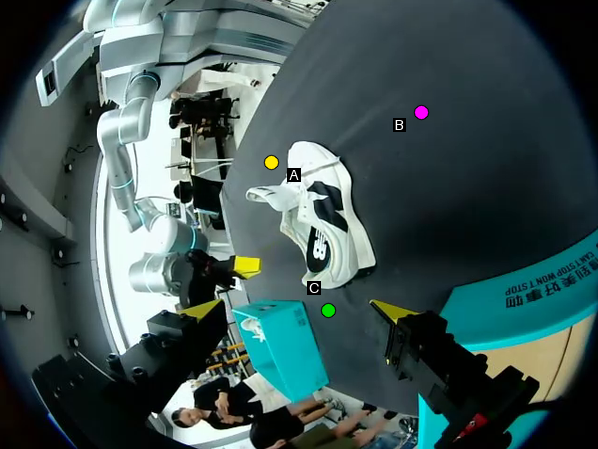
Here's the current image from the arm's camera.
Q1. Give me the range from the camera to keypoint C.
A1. 0.447 m

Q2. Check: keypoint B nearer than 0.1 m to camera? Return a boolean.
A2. False

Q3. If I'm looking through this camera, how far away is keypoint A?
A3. 0.567 m

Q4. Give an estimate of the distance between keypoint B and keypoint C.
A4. 0.449 m

